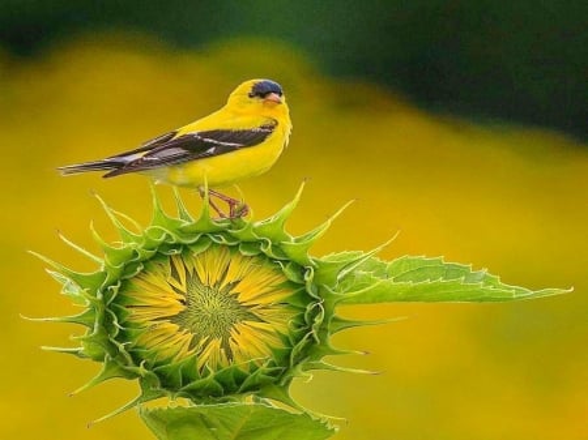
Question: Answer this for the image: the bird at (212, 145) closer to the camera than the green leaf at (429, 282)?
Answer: no

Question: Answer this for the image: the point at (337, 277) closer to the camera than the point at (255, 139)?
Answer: yes

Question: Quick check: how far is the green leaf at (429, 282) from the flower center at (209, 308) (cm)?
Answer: 10.1 cm

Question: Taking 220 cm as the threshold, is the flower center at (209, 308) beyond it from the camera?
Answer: no

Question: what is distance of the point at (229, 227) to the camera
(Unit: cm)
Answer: 101.9 cm

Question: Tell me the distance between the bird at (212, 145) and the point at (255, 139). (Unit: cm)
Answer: 4.4 cm

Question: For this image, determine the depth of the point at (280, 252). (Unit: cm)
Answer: 102.3 cm

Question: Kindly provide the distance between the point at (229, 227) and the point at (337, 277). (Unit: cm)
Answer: 5.1 cm

